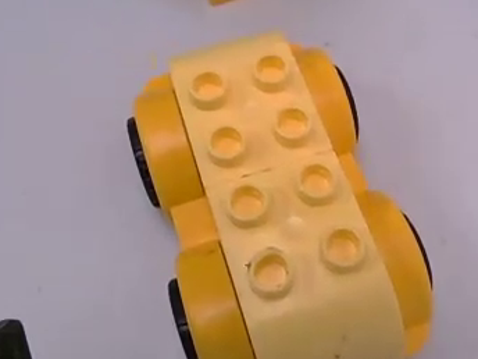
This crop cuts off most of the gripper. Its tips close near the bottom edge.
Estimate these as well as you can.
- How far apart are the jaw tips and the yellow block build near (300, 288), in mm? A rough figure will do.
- Around 20 millimetres.
